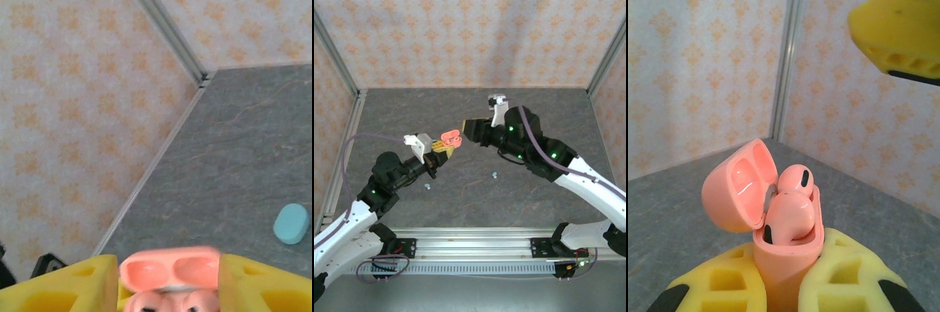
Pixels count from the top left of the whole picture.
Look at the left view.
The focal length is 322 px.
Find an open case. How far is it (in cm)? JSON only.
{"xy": [167, 295], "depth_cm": 16.7}
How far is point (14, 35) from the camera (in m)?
0.606
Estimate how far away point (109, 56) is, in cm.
74.6
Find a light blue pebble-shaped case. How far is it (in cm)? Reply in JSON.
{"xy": [291, 223], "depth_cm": 46.3}
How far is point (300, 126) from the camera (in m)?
0.593
